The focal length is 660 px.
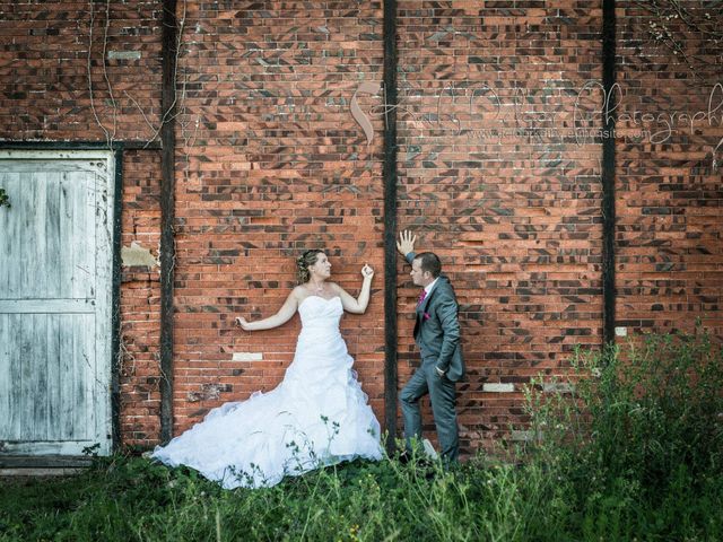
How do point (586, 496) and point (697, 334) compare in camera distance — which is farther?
point (697, 334)

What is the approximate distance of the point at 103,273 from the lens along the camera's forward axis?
634cm

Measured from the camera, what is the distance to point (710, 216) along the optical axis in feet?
20.5

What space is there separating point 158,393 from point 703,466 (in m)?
4.61

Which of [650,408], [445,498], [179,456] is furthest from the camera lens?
[179,456]

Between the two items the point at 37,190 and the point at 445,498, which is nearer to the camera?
the point at 445,498

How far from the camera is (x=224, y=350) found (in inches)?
245

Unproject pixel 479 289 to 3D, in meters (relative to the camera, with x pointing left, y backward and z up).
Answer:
(-1.12, -6.21, -0.18)

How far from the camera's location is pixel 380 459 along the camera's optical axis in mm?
5656

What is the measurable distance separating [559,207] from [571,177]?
30 centimetres

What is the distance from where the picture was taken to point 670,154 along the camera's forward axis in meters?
6.24

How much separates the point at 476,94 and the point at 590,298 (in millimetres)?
2221

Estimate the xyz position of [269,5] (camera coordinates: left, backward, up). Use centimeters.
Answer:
(88, -626, 254)

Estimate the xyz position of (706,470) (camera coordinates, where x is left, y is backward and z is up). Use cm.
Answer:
(-237, -450, -137)

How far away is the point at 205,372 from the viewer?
20.4 ft

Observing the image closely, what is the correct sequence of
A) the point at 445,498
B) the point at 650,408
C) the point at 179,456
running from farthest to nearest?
1. the point at 179,456
2. the point at 650,408
3. the point at 445,498

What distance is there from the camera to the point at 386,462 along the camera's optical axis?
5414 mm

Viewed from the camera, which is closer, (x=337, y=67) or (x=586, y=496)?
(x=586, y=496)

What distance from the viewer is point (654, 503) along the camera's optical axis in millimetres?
4367

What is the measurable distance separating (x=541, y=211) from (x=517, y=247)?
16.3 inches

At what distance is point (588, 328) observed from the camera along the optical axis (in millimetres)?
6215

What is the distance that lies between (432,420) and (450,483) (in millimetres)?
1504

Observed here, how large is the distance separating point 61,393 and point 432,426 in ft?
11.8
